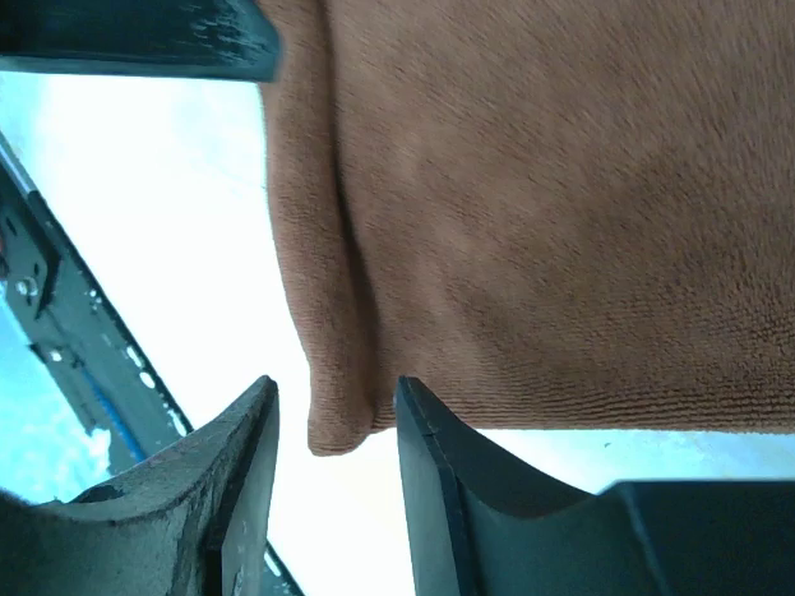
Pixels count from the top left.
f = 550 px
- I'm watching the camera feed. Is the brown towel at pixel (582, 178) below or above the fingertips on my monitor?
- The brown towel at pixel (582, 178) appears above the fingertips in the photo.
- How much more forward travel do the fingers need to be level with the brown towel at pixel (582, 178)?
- Estimated 2.7cm.
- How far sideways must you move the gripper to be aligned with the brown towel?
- Around 5.8cm to the right.
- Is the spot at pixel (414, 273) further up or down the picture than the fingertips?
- In the picture, the spot at pixel (414, 273) appears further up.
